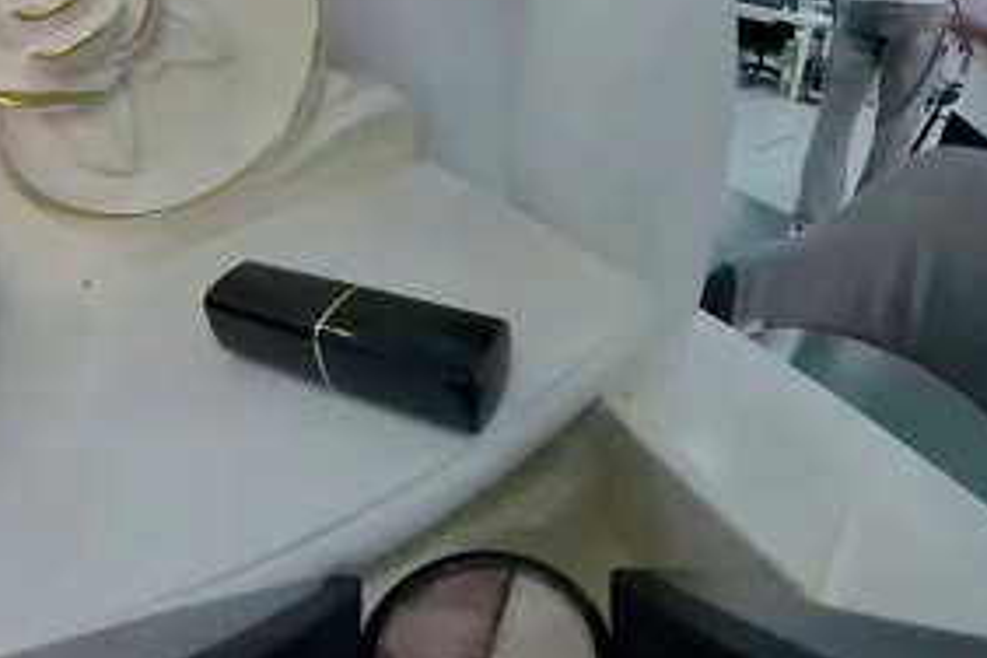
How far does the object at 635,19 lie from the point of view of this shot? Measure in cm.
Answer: 15.0 centimetres
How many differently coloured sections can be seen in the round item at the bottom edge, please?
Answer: Two coloured sections can be seen.
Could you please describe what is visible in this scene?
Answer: A glossy black lipstick-like tube with a thin gold band lies on a smooth white surface, near a white decorative piece with a raised rose and gold trim. At the bottom edge, a round item with a black rim sits between the dark gripper fingers, above what looks like an open drawer. In the background on the right, there are people's legs in grey trousers and an office chair.
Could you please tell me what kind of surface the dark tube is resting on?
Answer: A smooth white tabletop with a curved edge.
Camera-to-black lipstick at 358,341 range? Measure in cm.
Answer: 10.8 centimetres
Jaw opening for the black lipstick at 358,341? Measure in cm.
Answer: 2.4 centimetres
